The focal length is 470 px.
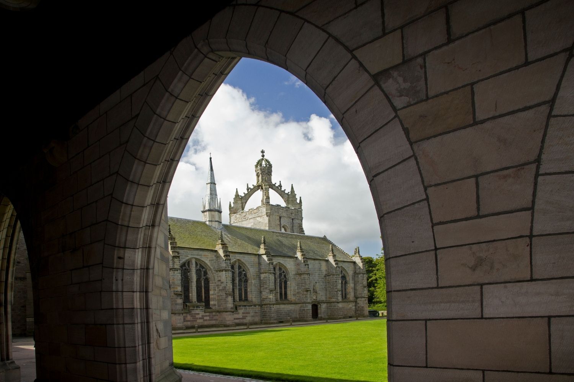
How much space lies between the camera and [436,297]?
199cm

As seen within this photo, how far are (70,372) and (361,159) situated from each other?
161 inches

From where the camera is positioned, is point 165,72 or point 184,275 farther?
point 184,275

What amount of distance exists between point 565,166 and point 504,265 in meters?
0.43

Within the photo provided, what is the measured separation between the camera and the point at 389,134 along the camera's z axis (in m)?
2.18

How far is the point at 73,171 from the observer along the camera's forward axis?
4875mm

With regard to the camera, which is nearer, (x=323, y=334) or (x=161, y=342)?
(x=161, y=342)

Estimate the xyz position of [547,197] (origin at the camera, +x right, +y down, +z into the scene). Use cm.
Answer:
(97, 2, 174)

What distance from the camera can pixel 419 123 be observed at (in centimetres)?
208

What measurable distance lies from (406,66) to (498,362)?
1311mm

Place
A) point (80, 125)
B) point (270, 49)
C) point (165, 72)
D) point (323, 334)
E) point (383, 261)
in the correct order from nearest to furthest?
point (270, 49) < point (165, 72) < point (80, 125) < point (323, 334) < point (383, 261)

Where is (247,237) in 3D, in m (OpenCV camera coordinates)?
(-3.10, 3.64, 36.16)

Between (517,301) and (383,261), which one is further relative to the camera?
(383,261)

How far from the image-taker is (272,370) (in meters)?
8.41

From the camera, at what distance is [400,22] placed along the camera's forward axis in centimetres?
215

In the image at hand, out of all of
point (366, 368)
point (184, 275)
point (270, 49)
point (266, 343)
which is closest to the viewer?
point (270, 49)

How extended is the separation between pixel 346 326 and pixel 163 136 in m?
21.1

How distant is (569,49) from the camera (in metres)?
1.70

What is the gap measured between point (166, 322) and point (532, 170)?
457cm

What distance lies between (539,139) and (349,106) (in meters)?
0.90

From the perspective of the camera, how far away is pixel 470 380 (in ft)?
6.15

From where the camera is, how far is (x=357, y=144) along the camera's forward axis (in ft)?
7.66

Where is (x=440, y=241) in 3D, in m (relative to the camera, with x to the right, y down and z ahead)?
(0.65, 0.21, 1.99)
